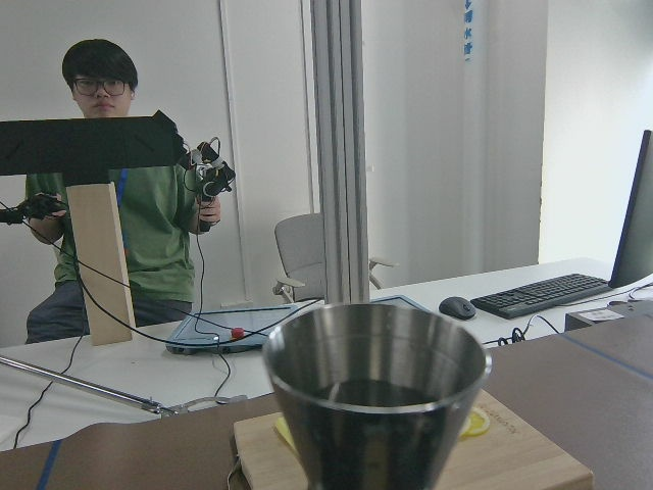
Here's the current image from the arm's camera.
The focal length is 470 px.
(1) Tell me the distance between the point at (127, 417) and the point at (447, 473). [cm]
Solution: ~60.4 cm.
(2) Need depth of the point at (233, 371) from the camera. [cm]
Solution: ~100.2 cm.
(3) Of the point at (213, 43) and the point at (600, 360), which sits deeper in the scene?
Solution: The point at (213, 43).
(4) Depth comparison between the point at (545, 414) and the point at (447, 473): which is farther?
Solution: The point at (545, 414).
